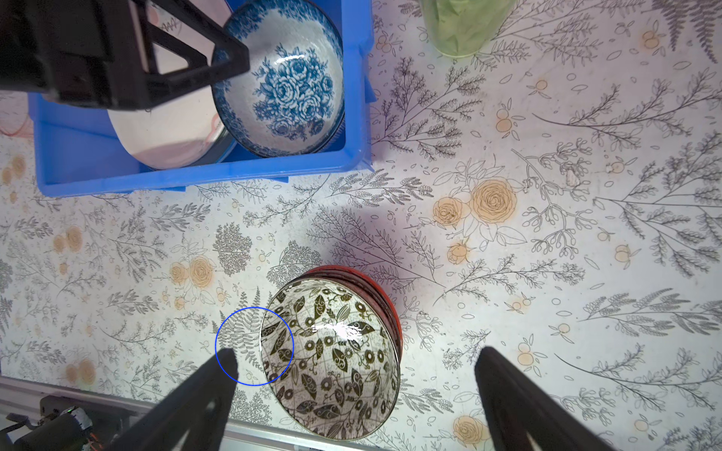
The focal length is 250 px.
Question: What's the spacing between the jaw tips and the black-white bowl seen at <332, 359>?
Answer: ~16.3 centimetres.

